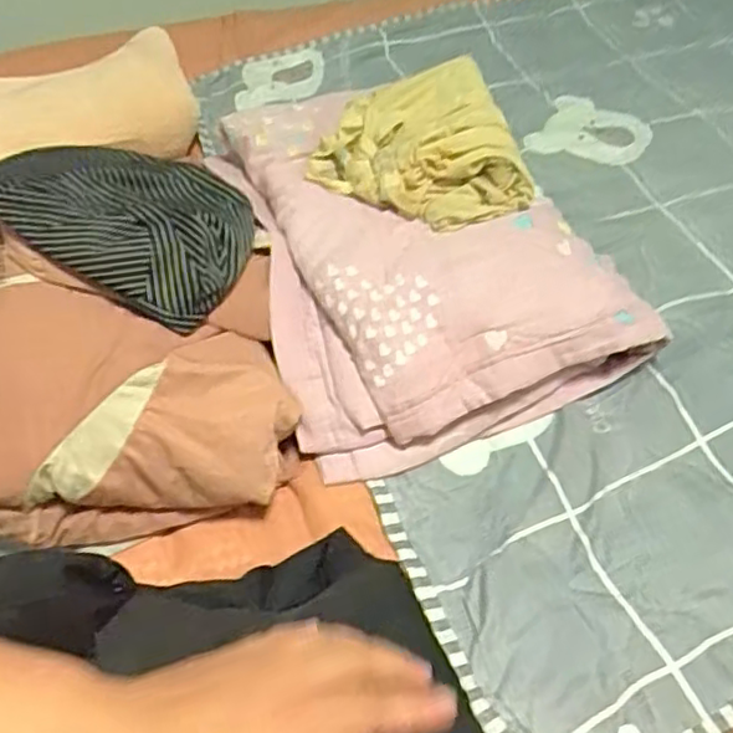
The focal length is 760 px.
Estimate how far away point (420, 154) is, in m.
0.77
